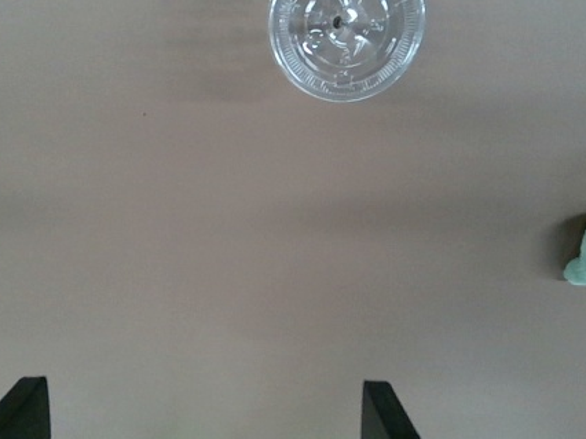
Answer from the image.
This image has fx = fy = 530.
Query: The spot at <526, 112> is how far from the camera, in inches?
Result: 21 in
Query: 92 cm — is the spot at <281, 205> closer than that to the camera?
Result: yep
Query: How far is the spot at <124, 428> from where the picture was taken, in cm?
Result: 64 cm
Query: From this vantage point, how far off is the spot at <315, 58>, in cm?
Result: 34 cm
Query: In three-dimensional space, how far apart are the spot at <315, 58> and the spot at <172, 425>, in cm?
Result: 49 cm
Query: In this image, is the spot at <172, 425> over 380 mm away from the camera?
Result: yep
